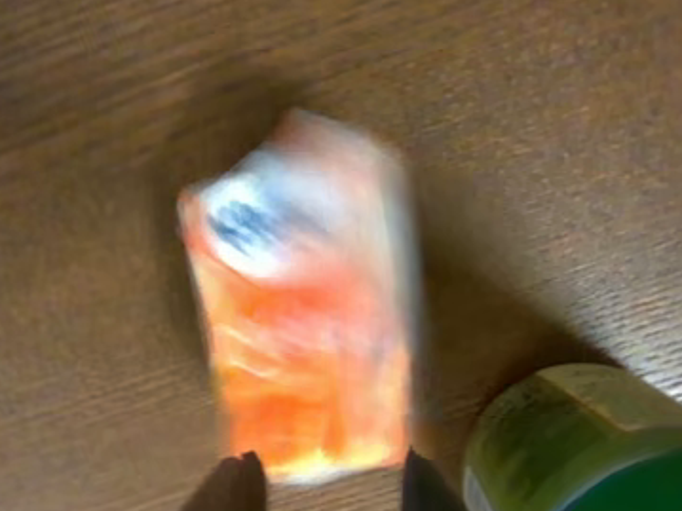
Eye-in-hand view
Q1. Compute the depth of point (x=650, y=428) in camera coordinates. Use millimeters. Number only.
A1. 133

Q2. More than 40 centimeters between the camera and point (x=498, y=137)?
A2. No

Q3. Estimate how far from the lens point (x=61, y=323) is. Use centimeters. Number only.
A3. 17.6

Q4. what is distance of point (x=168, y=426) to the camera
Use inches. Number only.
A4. 7.1

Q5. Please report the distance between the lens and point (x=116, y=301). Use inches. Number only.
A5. 6.9

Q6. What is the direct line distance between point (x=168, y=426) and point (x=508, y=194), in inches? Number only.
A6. 4.7

